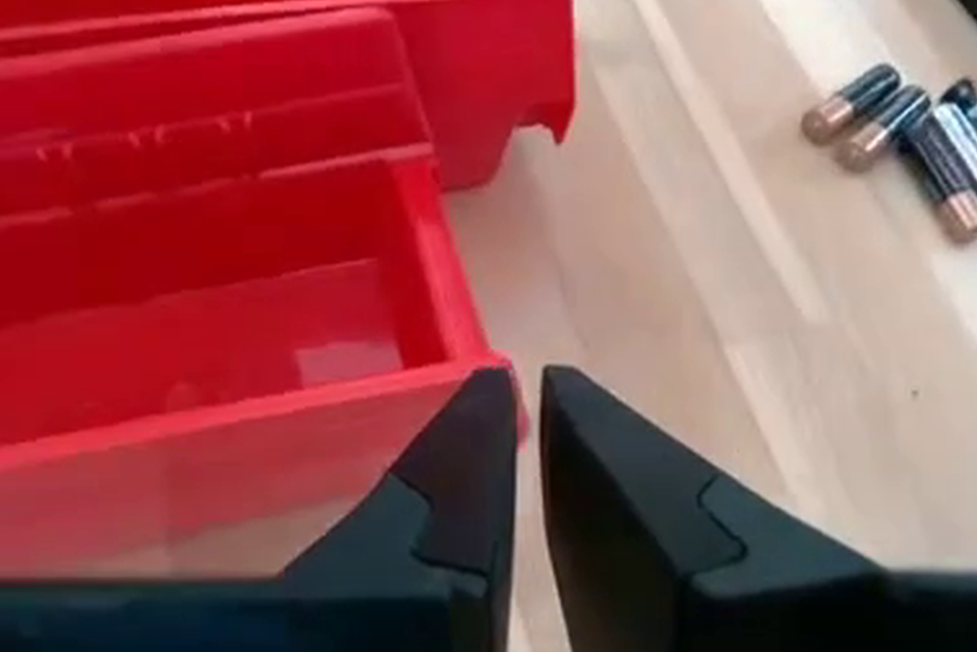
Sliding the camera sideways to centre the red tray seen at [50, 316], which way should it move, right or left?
Left

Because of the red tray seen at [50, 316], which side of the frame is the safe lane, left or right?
Right

